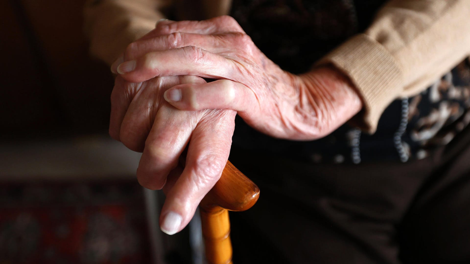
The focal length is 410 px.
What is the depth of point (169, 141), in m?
0.23
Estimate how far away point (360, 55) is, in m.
0.32
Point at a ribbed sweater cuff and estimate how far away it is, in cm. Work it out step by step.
Pixel: (368, 76)
Edges: (353, 36), (376, 128)
Span in the image = √((376 - 353)² + (128 - 36)²) = 95 px
Physical span ≈ 7.5 cm
Depth = focal length · physical span / span in the image = 410 · 7.5 / 95 = 32.4 cm
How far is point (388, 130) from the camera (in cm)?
37.9
